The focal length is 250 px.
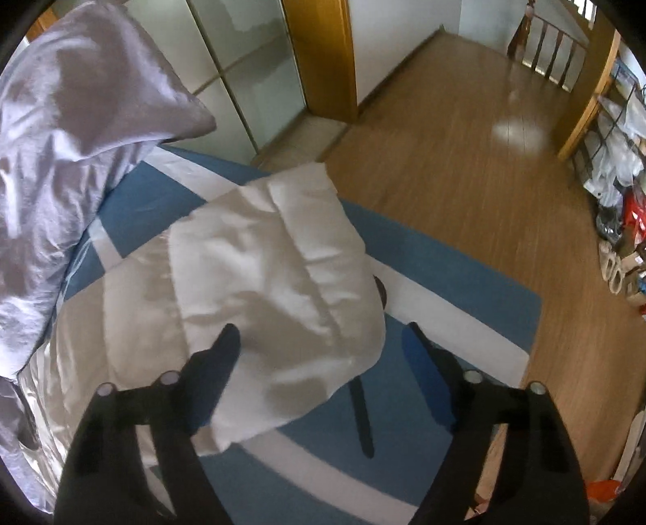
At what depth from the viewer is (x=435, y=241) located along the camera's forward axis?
0.520 feet

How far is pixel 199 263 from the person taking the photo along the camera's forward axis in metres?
0.156

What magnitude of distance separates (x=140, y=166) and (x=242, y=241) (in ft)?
0.836

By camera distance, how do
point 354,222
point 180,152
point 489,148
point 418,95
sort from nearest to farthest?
point 354,222
point 180,152
point 489,148
point 418,95

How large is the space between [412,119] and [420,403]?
1490mm

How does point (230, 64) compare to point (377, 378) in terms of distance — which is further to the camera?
point (230, 64)

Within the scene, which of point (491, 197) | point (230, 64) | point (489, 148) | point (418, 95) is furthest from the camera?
point (418, 95)

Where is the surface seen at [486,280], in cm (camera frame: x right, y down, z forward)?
(11.0, 1.2, 14.3)

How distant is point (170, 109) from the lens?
264 millimetres

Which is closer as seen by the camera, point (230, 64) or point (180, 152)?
point (180, 152)

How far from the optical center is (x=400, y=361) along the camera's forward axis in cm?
13.5

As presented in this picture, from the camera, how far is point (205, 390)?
71 millimetres

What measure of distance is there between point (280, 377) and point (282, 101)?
1333 millimetres

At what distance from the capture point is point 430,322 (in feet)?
0.458

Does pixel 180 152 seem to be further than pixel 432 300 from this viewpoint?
Yes

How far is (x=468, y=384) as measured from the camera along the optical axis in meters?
0.066

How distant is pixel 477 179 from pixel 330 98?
0.879 meters

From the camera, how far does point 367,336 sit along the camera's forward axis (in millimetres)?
119

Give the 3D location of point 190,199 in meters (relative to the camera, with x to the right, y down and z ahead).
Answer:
(-0.125, -0.060, 0.207)

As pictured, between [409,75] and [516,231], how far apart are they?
55.31 inches

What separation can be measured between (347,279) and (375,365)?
5.5cm

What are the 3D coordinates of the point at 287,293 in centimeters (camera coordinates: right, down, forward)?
(-1.9, 1.6, 12.9)

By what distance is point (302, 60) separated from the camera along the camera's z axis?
3.167 feet
